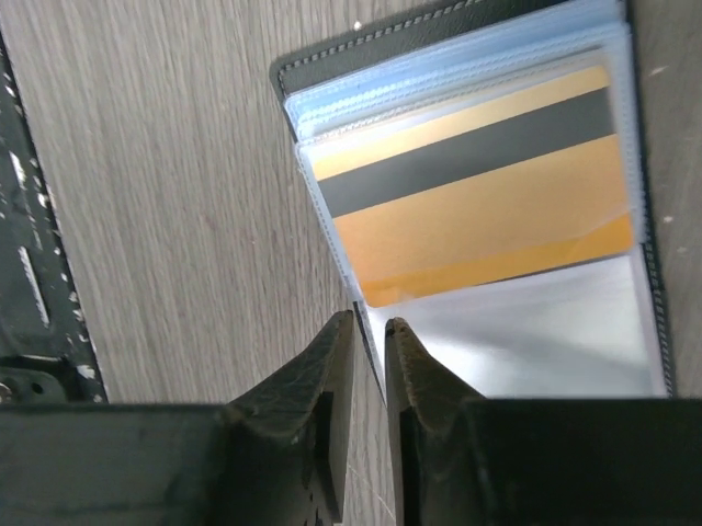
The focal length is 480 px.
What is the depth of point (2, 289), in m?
0.21
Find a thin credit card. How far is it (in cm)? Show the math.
Location: (477, 197)
Opposite edges: (336, 230), (620, 156)
Apparent span = sqrt((620 - 336)^2 + (230 - 156)^2) = 293 px
Real span: about 8.5 cm
Depth = focal length * real span / apparent span = 480 * 8.5 / 293 = 13.9 cm
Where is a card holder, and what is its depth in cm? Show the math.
Location: (468, 137)
Opposite edges: (325, 230), (643, 187)
Apparent span = sqrt((643 - 325)^2 + (230 - 187)^2) = 321 px
Real span: about 9.6 cm
Depth = focal length * real span / apparent span = 480 * 9.6 / 321 = 14.4 cm
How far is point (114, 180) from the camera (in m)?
0.18
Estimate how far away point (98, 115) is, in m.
0.17
